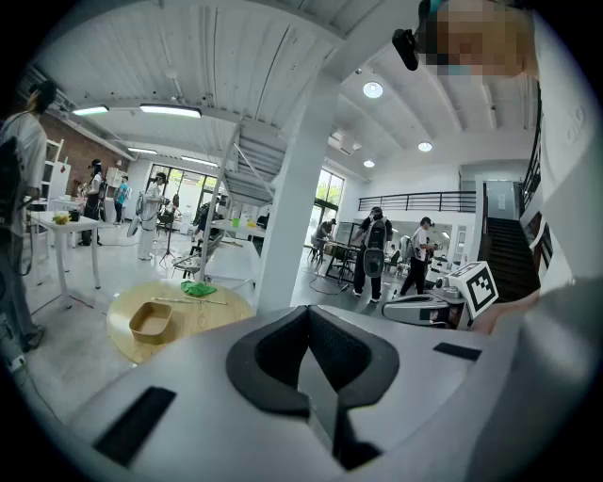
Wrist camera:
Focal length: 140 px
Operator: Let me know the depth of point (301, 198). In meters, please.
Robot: about 1.00 metres
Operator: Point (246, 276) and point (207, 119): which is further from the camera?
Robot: point (207, 119)
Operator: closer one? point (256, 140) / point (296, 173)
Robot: point (296, 173)
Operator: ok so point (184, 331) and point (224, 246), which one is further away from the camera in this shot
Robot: point (224, 246)
